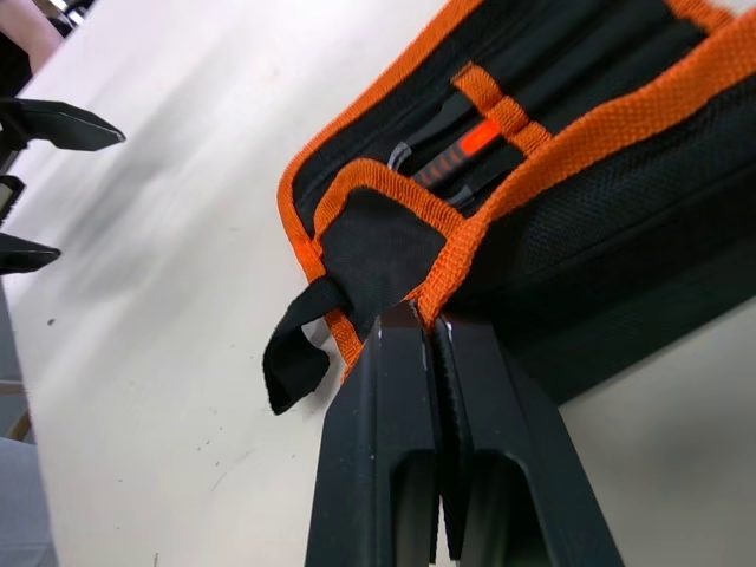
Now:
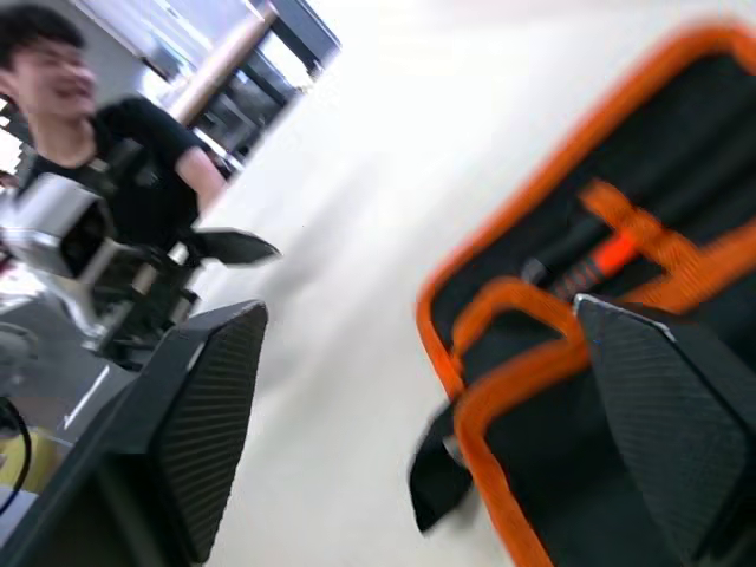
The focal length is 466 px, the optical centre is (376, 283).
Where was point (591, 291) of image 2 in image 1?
[454, 174]
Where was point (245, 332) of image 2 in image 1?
on the gripper
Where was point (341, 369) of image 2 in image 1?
[198, 264]
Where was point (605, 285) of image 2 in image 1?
[470, 169]
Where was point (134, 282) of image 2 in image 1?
out of view
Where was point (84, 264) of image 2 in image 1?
out of view
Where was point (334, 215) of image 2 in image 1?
[189, 93]
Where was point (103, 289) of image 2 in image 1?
out of view
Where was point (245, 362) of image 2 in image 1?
on the gripper
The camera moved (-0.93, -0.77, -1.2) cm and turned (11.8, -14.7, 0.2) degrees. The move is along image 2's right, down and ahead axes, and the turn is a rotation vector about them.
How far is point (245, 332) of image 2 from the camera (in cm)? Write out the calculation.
In image 1: it moves with the camera, so can't triangulate
Depth by eye ≈ 8.9 cm
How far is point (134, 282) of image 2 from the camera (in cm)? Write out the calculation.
In image 1: out of view, so can't triangulate
Depth by eye ≈ 28.8 cm
